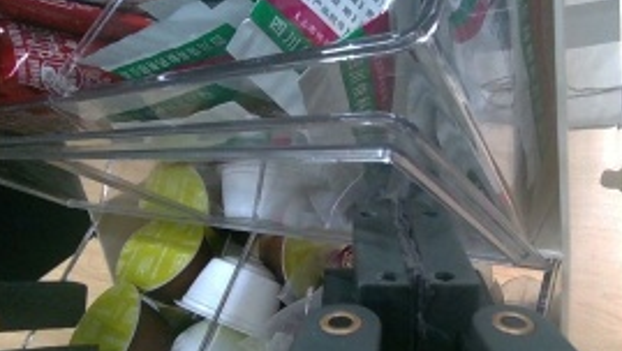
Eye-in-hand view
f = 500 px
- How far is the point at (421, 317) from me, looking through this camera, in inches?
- 3.1 inches.
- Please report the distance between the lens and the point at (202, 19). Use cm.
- 13.7 centimetres.
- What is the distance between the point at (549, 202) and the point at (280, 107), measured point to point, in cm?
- 7.2 centimetres.
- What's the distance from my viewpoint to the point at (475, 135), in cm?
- 9.5 centimetres.
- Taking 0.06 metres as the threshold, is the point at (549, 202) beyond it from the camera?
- Yep.
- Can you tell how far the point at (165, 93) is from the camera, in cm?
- 13.0 centimetres.
